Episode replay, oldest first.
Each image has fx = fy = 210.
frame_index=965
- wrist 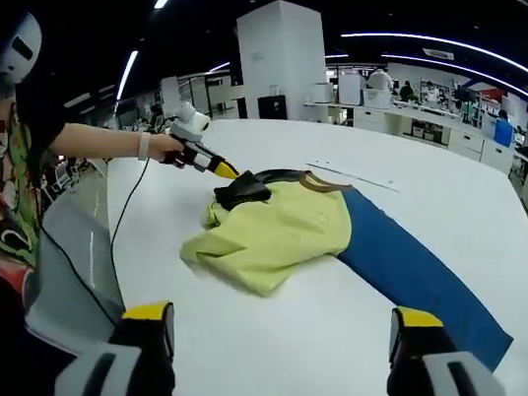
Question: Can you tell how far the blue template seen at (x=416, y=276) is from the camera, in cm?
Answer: 22

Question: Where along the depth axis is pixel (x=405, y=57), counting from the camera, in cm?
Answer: 383

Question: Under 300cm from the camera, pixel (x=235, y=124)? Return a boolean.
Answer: True

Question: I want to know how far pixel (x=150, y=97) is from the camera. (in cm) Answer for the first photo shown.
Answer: 490

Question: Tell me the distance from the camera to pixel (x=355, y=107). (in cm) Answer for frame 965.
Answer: 209

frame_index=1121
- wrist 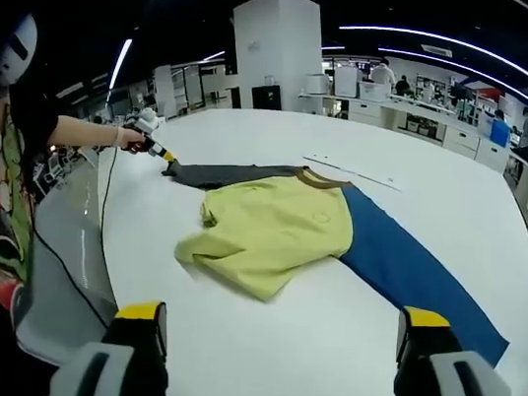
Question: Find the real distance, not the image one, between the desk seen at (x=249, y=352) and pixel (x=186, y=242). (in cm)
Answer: 18

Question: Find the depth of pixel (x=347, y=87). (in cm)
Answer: 210

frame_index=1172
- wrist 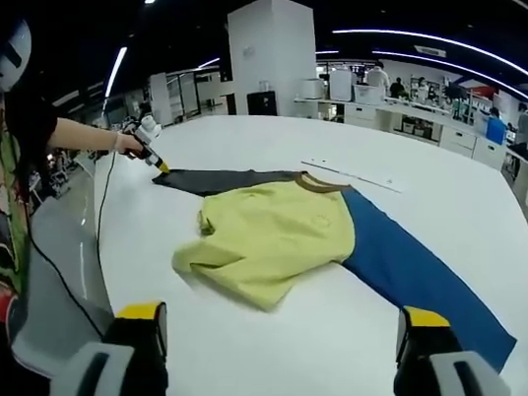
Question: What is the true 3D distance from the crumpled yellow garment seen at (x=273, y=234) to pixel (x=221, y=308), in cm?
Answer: 15

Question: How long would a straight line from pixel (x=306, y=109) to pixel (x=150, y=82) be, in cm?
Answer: 469

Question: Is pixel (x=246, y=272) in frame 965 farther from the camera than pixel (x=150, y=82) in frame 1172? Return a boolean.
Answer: False

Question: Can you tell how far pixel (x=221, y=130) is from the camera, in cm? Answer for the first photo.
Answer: 135

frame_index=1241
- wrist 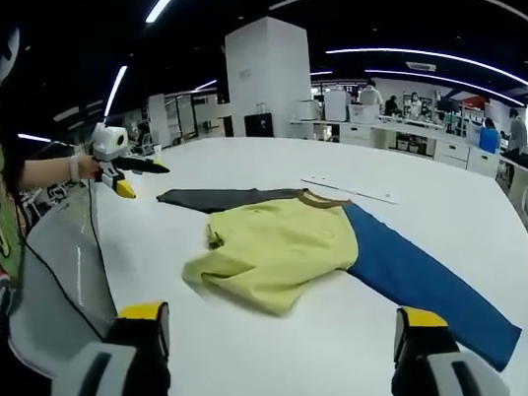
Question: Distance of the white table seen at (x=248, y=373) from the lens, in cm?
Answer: 16

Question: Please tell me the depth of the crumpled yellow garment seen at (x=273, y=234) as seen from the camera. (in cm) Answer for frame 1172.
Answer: 33

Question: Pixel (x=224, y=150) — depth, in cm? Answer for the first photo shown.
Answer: 88

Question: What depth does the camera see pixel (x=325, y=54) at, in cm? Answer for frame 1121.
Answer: 493

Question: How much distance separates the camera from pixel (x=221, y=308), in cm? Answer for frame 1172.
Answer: 23

